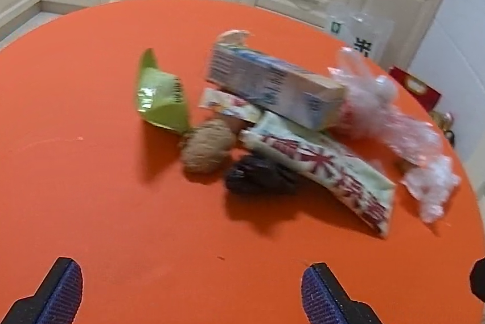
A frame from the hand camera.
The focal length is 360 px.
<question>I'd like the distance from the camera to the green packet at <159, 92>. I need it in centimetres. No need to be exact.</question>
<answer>31 cm</answer>
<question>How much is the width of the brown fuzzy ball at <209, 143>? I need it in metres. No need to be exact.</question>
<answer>0.05 m</answer>
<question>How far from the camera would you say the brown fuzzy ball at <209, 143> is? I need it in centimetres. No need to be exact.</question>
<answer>31 cm</answer>
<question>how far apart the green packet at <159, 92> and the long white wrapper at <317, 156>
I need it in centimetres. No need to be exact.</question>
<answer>15 cm</answer>
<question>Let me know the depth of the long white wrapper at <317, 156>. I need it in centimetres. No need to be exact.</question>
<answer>30 cm</answer>
